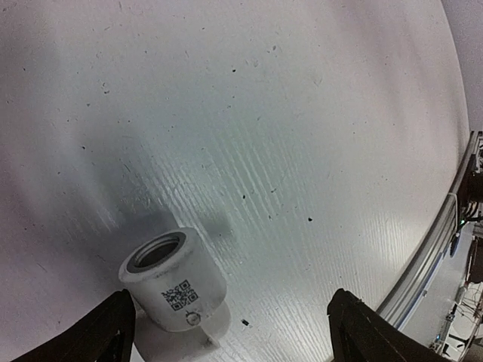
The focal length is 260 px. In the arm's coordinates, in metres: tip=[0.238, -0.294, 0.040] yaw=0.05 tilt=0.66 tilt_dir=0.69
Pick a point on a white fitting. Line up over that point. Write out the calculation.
White fitting: pixel (171, 274)
Spot straight below the gripper: (197, 271)
Offset right in the image ≈ -0.024 m
Offset up in the image ≈ 0.019 m
Image right, in the arm's axes = (cos(yaw), sin(yaw)) = (cos(0.05), sin(0.05)) = (0.999, 0.050)
Image up, in the arm's axes = (-sin(yaw), cos(yaw)) = (-0.050, 0.999)
Move = offset right × image right + offset up × image up = -0.024 × (0.999, 0.050) + 0.019 × (-0.050, 0.999) = (-0.025, 0.018) m
Target = tip + move = (0.238, -0.294) + (-0.025, 0.018) = (0.213, -0.276) m
Length of the move = √((-0.025)² + 0.018²) = 0.031 m
Lined up before the move (within 0.02 m)? 0.031 ≥ 0.02, so no
